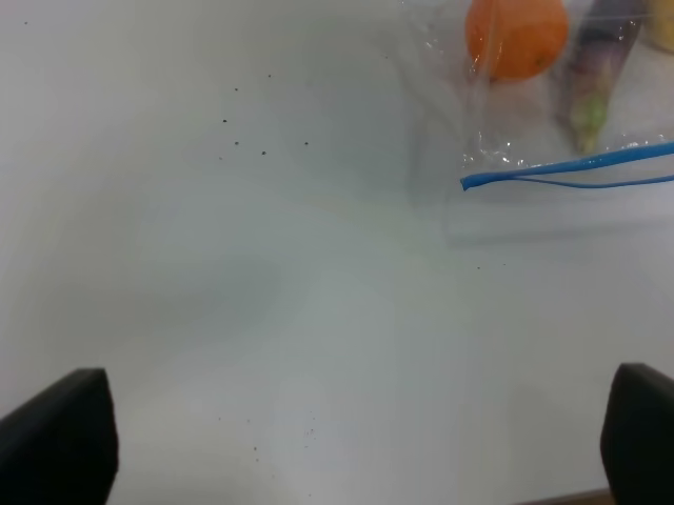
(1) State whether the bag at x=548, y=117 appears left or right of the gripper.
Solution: My answer: right.
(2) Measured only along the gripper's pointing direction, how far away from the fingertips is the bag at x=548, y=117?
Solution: That'd be 0.284 m.
